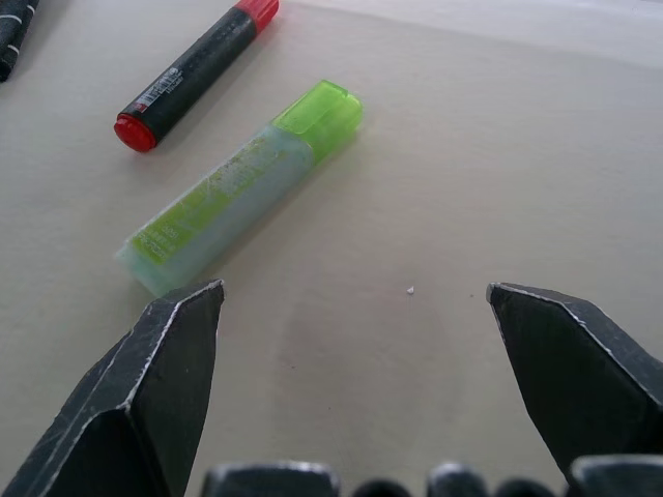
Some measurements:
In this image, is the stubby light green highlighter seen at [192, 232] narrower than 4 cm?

yep

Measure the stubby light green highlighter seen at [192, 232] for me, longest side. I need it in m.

I make the stubby light green highlighter seen at [192, 232] about 0.109 m.

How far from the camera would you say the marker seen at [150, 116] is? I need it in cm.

It's about 16.9 cm away.

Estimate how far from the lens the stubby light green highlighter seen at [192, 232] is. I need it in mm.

About 139 mm.

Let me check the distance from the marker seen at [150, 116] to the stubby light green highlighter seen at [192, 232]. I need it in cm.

Estimated: 6.4 cm.

